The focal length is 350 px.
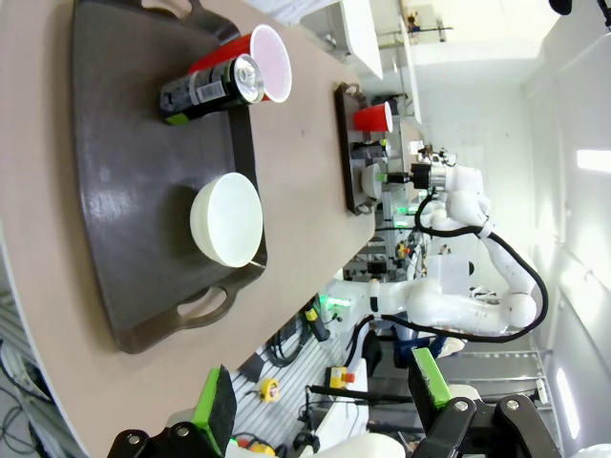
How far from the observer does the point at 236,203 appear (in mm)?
407

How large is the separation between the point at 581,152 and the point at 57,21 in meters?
3.964

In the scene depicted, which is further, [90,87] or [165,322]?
[165,322]

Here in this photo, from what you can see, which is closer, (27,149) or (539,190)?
(27,149)

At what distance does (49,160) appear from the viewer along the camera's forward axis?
0.249 meters

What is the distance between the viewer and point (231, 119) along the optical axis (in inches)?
18.99

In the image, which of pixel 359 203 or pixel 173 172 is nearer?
pixel 173 172

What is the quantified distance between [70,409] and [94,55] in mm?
353

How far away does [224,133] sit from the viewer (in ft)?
1.592

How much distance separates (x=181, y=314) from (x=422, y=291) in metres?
0.797

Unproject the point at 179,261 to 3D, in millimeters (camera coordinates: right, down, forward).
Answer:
(-144, 31, 404)

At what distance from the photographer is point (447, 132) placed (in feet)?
14.872

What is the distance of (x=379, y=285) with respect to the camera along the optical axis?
1107mm

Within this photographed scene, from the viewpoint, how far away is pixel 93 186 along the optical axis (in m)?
0.294

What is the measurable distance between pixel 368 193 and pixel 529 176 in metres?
4.294

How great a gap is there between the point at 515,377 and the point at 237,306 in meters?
4.546

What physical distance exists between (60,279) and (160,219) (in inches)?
5.56

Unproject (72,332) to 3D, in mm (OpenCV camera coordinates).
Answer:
(-214, 91, 272)

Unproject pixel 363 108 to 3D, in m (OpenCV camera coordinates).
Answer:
(0.219, -0.430, 1.093)

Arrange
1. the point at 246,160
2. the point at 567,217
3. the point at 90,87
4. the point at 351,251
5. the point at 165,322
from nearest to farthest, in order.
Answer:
the point at 90,87, the point at 165,322, the point at 246,160, the point at 351,251, the point at 567,217

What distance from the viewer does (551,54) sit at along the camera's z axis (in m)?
2.754

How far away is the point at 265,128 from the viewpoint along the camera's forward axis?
59.5 centimetres

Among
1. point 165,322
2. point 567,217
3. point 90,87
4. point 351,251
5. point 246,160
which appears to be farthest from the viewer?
point 567,217
